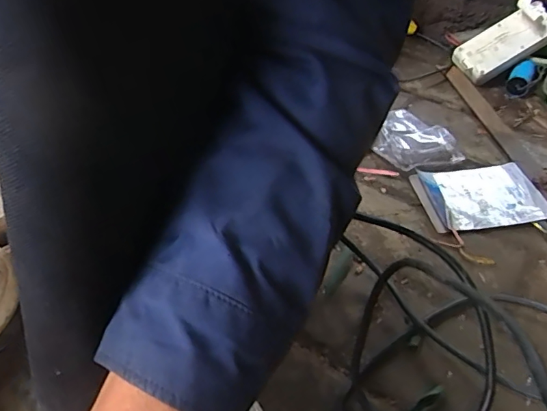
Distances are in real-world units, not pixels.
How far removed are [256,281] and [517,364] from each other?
389 mm

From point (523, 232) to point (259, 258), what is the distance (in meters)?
0.481

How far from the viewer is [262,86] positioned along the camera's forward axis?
0.639 ft

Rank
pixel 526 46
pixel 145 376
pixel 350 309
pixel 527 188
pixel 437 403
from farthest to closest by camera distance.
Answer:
pixel 526 46 > pixel 527 188 > pixel 350 309 > pixel 437 403 > pixel 145 376

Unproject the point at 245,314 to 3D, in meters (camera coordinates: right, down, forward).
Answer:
(-0.010, 0.038, 0.168)

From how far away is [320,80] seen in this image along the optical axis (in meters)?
0.195

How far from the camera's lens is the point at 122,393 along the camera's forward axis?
15.7 centimetres

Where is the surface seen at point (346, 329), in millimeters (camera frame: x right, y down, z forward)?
(71, 121, 461)

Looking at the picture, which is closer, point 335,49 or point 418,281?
point 335,49

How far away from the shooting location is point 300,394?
41.5 centimetres

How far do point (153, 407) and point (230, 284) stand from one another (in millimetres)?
46

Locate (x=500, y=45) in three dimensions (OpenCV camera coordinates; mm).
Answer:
(401, -283, 825)

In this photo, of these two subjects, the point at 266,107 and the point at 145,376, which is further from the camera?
the point at 266,107

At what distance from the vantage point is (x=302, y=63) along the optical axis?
19.4 centimetres

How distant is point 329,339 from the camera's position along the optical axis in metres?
0.455

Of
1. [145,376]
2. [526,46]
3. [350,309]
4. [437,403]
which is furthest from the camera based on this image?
[526,46]

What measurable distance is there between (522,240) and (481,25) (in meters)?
0.512

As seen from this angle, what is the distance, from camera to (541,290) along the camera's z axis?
51.2 cm

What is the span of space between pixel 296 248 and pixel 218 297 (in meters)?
0.035

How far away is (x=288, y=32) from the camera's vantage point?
0.626 ft

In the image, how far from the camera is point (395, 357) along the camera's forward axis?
1.435 feet

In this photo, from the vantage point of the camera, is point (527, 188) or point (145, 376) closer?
point (145, 376)

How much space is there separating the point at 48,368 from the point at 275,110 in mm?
144
